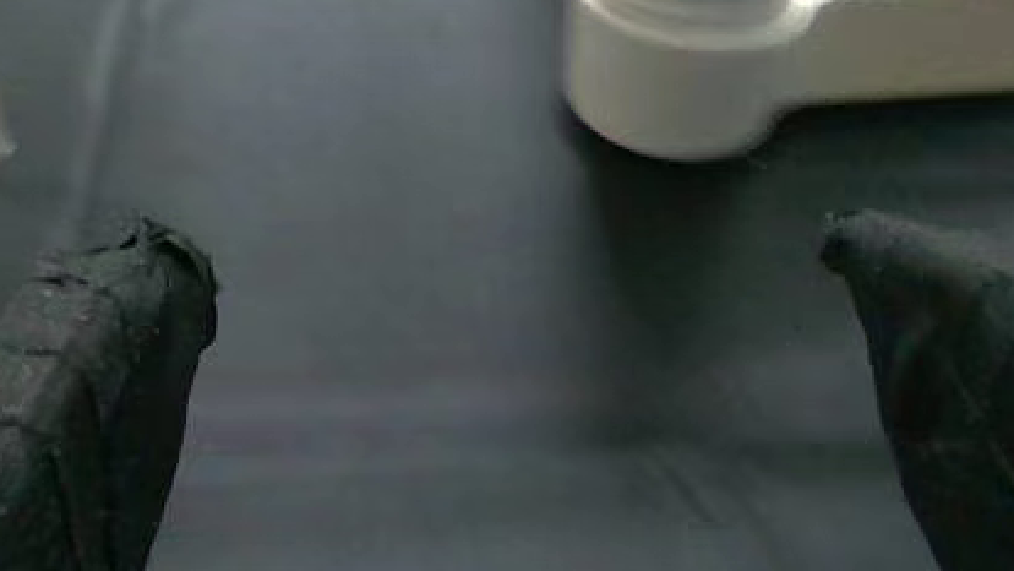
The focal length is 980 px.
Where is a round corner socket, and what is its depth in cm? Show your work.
Position in the image: (701, 94)
Edges: (567, 41), (788, 95)
Apparent size = sqrt((788 - 567)^2 + (95 - 41)^2) = 228 px
Real size ≈ 5.8 cm
Depth = focal length * real size / apparent size = 980 * 5.8 / 228 = 24.9 cm
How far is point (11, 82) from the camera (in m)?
0.274
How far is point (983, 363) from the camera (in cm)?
7.8
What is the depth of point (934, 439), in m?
0.085
